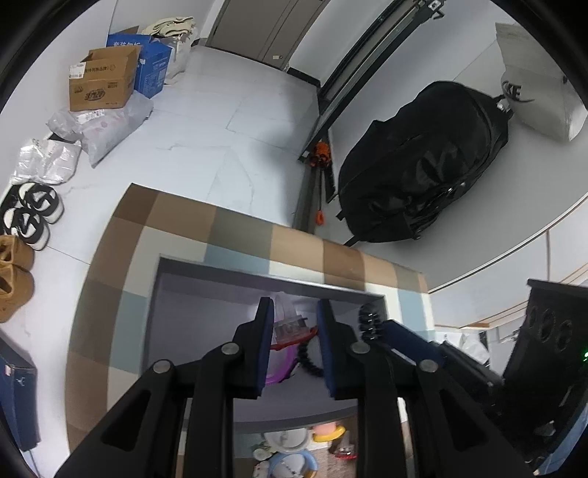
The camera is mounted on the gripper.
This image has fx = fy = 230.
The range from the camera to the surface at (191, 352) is 14.9 centimetres.
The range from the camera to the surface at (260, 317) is 10.0 centimetres.
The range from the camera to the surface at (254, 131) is 100.8 centimetres.
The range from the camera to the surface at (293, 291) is 16.7 centimetres.
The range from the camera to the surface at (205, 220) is 20.9 centimetres.
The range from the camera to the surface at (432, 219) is 41.5 centimetres.
